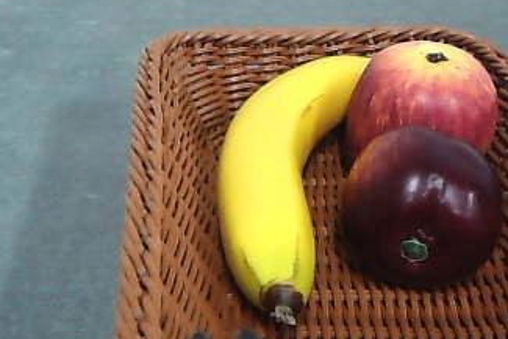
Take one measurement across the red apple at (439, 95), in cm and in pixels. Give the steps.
Physical size ≈ 6.7 cm
Edges: (351, 102), (494, 92)
Size in pixels = sqrt((494 - 351)^2 + (102 - 92)^2) = 143 px
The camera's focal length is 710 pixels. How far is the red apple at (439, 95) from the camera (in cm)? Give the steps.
Depth = focal length * physical size / size in pixels = 710 * 6.7 / 143 = 33.3 cm
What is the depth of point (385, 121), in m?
0.334
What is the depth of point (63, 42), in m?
0.559
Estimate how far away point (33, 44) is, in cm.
55.5
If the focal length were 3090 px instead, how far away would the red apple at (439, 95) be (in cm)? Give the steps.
Depth = focal length * physical size / size in pixels = 3090 * 6.7 / 143 = 144.8 cm
